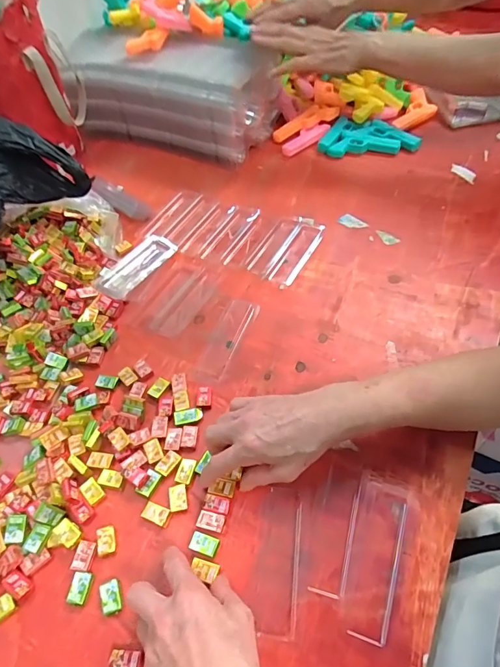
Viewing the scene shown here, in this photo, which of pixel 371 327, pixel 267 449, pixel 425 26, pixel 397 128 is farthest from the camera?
pixel 425 26

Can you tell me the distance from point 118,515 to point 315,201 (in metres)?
0.560

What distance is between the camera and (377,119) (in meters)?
0.791

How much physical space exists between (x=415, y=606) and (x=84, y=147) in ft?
3.127

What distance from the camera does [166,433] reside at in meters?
0.432

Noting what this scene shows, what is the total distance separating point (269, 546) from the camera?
1.164ft

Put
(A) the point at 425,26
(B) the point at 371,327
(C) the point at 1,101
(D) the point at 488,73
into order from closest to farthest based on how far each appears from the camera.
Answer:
(B) the point at 371,327, (D) the point at 488,73, (C) the point at 1,101, (A) the point at 425,26

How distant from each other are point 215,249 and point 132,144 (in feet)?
1.215

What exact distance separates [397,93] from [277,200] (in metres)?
0.354

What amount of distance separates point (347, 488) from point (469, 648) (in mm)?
152

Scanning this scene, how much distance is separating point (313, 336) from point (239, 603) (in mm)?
314

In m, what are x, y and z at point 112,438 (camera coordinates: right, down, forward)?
(-0.148, 0.115, 0.425)

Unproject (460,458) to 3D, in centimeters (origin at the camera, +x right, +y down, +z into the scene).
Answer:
(21.1, 12.7, 39.4)

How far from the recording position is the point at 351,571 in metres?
0.337

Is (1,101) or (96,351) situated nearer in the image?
(96,351)

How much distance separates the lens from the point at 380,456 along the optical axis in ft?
1.324

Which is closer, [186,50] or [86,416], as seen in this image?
[86,416]

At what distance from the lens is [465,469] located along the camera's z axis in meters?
0.388

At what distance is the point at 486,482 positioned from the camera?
0.898m

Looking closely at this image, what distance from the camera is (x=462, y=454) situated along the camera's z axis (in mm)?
394

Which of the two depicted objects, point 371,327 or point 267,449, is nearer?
point 267,449

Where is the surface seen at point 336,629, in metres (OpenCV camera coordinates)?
(0.071, 0.244, 0.308)

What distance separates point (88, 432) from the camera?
43.1 centimetres
